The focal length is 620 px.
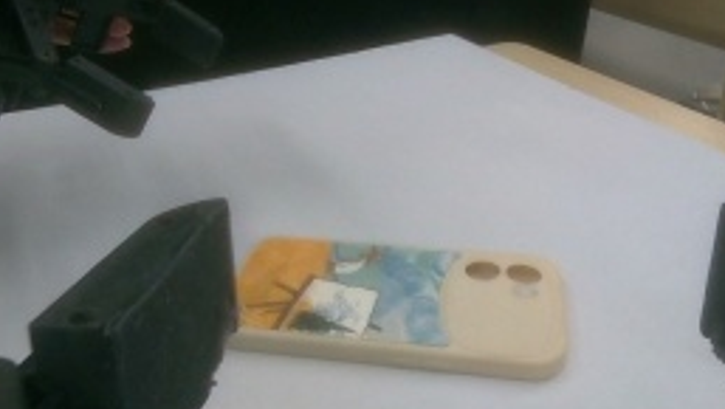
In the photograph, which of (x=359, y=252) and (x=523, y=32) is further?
(x=523, y=32)

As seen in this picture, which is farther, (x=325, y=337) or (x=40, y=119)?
(x=40, y=119)

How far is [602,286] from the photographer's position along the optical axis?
0.318 m

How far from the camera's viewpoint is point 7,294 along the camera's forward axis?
1.099ft

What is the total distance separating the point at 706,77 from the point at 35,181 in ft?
7.716

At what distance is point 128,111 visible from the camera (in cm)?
28.8

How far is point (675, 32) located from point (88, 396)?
6.629 ft

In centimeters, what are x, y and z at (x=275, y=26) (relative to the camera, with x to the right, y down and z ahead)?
(-16.4, -33.8, 117.5)

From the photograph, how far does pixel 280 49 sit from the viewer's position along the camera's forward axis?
3.954ft

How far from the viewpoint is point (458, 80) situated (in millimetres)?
587

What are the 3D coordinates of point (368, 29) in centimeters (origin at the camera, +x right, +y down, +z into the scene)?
(1.4, -37.2, 129.9)

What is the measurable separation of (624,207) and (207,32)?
0.284 m

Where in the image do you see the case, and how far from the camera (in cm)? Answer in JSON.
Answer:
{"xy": [393, 303], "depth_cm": 29.7}

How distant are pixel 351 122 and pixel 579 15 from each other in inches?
46.99

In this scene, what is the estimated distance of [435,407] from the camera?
9.97 inches

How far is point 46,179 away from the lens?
0.444 meters

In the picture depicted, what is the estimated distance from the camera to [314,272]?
0.320 meters

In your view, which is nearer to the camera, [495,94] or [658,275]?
[658,275]
